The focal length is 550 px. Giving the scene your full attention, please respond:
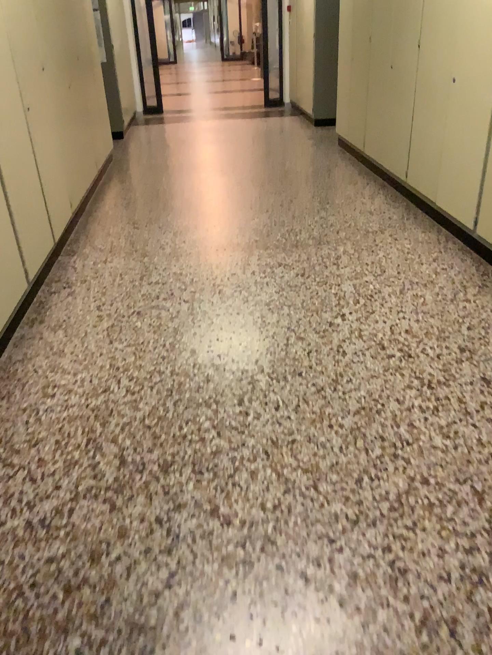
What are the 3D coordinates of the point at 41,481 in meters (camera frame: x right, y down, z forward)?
(-0.70, 0.55, 1.87)

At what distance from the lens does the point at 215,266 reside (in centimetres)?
345

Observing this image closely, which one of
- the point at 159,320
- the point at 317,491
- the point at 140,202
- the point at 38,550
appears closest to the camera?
the point at 38,550

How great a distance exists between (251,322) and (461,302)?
1.12m

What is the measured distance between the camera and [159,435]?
2.05 meters

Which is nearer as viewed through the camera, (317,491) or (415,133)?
(317,491)

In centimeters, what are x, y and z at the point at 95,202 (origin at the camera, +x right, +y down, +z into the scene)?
(-131, -104, 477)

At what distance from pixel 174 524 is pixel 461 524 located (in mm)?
871

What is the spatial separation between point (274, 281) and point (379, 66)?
262 centimetres

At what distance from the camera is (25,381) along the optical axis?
240 cm

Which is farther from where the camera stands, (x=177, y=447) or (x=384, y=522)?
(x=177, y=447)

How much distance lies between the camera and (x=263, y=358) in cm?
249

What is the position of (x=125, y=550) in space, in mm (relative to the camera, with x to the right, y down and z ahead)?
(-351, 677, 1604)

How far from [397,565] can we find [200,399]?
999mm

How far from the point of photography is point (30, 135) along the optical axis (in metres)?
3.14

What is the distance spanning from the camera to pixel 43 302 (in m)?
3.08

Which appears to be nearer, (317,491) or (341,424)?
(317,491)

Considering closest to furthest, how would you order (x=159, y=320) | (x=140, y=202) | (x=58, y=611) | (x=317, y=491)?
(x=58, y=611) < (x=317, y=491) < (x=159, y=320) < (x=140, y=202)

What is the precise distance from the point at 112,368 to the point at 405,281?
1.71m

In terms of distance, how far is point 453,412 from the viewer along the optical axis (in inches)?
82.6

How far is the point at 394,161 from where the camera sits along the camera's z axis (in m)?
4.49

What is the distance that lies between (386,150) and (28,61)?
287 cm

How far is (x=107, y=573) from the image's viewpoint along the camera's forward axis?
60.6 inches
